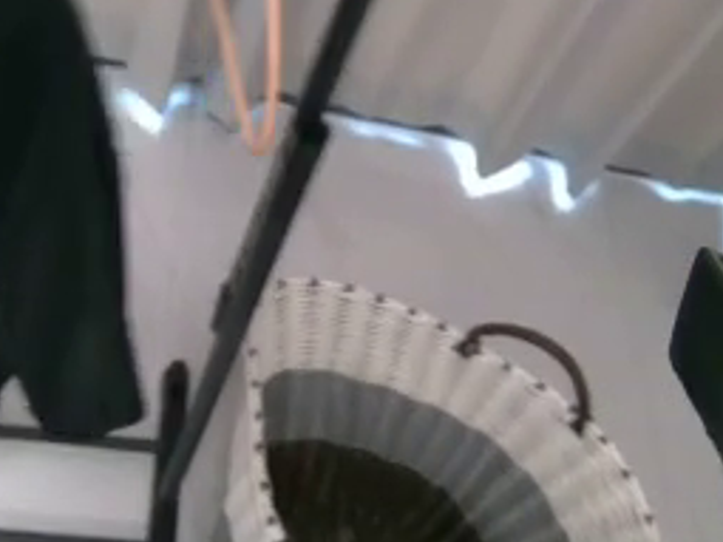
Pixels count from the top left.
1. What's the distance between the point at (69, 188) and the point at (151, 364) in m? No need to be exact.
0.91 m.
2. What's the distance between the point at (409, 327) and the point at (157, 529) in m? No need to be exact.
0.46 m.
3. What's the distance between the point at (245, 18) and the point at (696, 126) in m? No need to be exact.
0.83 m.
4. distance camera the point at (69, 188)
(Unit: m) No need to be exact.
0.42 m.
